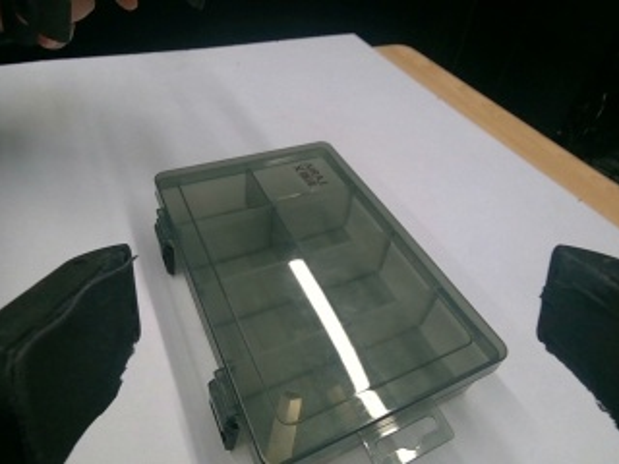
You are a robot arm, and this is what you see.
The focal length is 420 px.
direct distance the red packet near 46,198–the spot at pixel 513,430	no red packet in this image
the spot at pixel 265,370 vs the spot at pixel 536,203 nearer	the spot at pixel 265,370
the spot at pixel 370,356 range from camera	22 centimetres
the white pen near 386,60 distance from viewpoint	no white pen in this image
